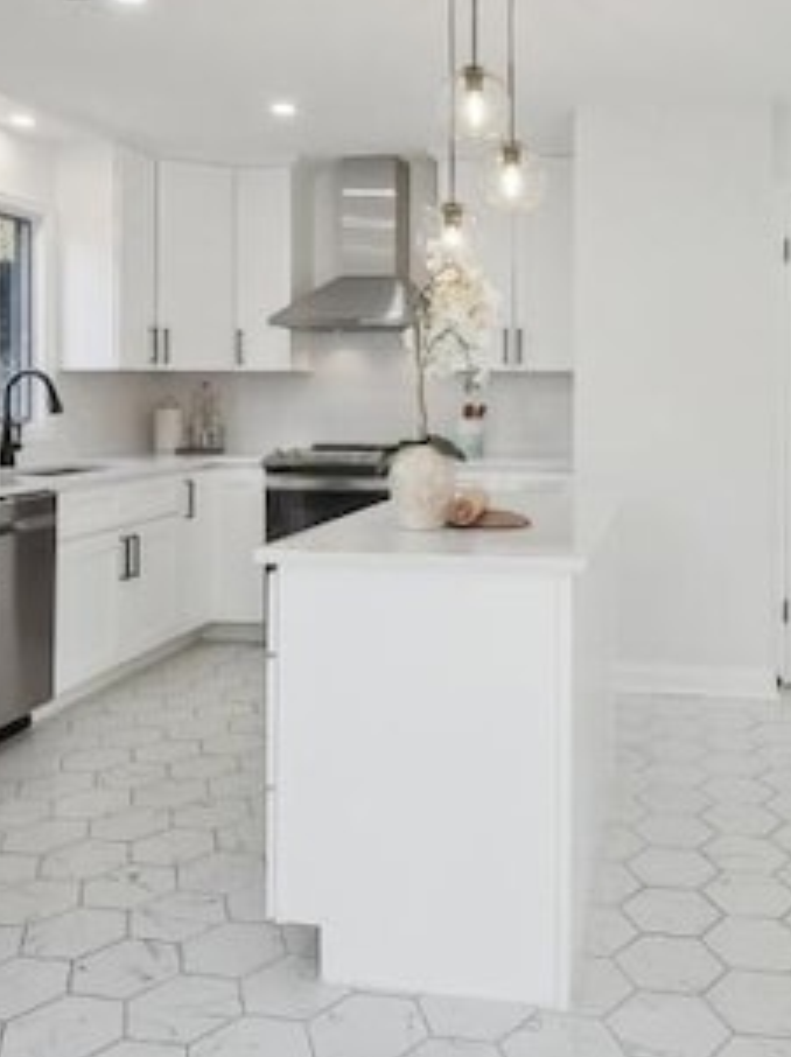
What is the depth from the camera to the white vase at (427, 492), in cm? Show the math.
Edges: (423, 443), (423, 530)
True size parallel to the image plane ≈ 20.7 cm
Size in the image = 530 - 443 = 87 px
Focal length ≈ 1010 px
Distance = focal length · true size / size in the image = 1010 · 20.7 / 87 = 240.3 cm
